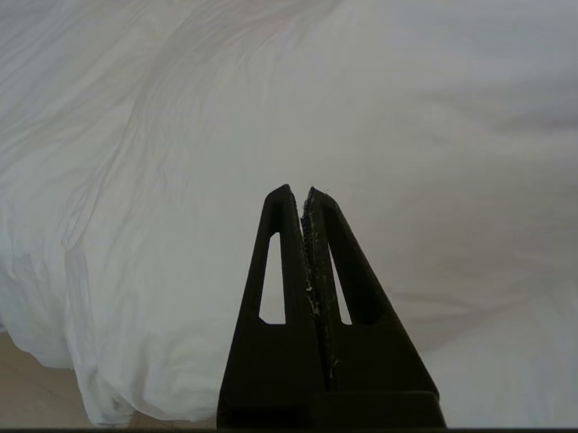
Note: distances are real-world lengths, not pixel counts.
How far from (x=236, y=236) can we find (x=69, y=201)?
0.37m

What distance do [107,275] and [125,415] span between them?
0.898 feet

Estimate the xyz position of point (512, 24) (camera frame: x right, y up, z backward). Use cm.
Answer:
(11.7, 10.0, -21.4)

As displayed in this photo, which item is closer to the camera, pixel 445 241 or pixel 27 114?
pixel 445 241

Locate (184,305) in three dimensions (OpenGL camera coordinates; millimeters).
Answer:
(-86, -73, -328)

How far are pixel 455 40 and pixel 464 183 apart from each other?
0.08 meters

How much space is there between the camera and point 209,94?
0.34m

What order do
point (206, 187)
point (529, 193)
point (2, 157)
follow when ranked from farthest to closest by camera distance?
point (2, 157) > point (206, 187) > point (529, 193)

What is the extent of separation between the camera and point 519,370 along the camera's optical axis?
12.65 inches

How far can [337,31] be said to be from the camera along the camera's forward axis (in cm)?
26.7

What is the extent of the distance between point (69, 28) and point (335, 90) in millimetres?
770

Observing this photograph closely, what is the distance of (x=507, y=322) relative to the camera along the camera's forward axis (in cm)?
33.3

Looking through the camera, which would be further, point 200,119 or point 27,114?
point 27,114

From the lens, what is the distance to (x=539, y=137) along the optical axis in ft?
0.72

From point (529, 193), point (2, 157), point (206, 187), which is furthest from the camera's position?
point (2, 157)

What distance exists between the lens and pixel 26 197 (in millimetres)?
587

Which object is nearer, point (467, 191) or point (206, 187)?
point (467, 191)

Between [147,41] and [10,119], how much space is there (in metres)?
0.30

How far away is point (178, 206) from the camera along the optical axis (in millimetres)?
339

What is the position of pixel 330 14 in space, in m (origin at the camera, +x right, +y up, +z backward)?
(0.028, 0.137, -0.274)

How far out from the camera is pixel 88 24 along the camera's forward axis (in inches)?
30.44

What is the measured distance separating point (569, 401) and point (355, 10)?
32.2cm

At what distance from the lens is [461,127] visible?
0.746ft
